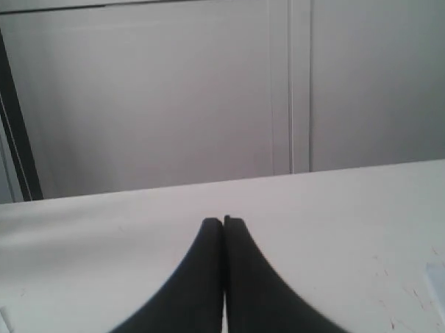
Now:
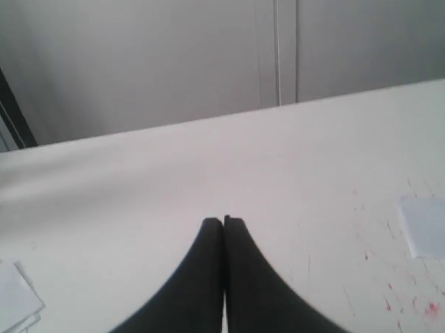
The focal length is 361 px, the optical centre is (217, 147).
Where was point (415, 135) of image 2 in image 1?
[437, 207]
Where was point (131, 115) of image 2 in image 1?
[142, 180]
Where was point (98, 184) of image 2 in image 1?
[100, 236]
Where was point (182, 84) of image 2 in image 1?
[196, 152]
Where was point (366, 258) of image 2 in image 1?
[393, 327]
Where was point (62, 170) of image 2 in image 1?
[66, 221]
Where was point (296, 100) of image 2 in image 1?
[309, 176]
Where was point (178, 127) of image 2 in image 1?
[189, 187]
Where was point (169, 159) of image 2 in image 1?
[177, 216]
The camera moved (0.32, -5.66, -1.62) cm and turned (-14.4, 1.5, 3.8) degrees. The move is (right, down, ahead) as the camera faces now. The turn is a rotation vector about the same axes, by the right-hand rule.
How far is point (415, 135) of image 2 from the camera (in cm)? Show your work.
Same point in image 1: (437, 207)
Lens distortion: small
With the camera's turn undone = (437, 207) rotated by (14.4, -1.5, -3.8) degrees = (424, 101)
Disparity in y = 101 - 135 = -34 px
Pixels from centre = 101 - 147 = -46 px
Depth = (focal length × move down - pixels from centre × move ahead) / disparity = (361 × (-5.66) - (-46) × (-1.62)) / (-34) = (-2043.26 - 74.52) / (-34) = -2117.78 / (-34) = 62.3 cm
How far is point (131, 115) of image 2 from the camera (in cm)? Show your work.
Same point in image 1: (142, 180)
Lens distortion: small
With the camera's turn undone = (142, 180) rotated by (14.4, -1.5, -3.8) degrees = (131, 94)
Disparity in y = 94 - 115 = -21 px
Pixels from centre = 94 - 147 = -53 px
Depth = (focal length × move down - pixels from centre × move ahead) / disparity = (361 × (-5.66) - (-53) × (-1.62)) / (-21) = (-2043.26 - 85.86) / (-21) = -2129.12 / (-21) = 101.4 cm
